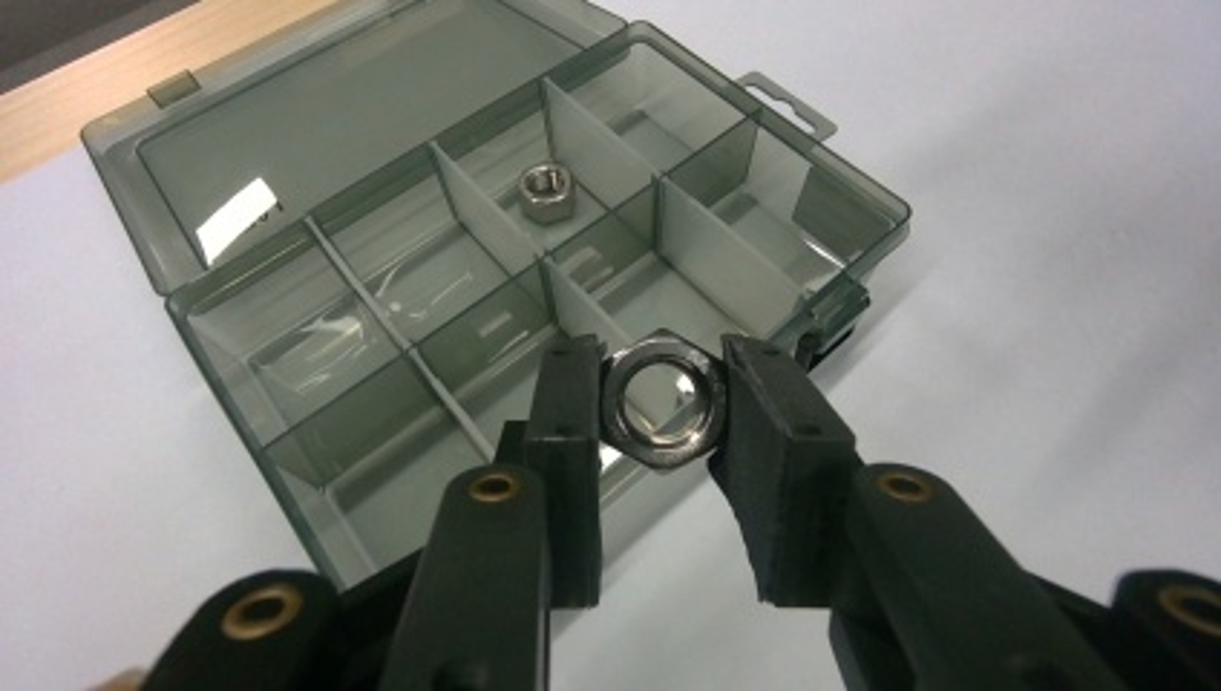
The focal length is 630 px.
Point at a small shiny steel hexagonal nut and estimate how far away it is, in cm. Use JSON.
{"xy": [545, 182], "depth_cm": 24.9}
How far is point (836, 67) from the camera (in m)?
0.283
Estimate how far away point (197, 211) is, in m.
0.239
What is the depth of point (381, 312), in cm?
21.2
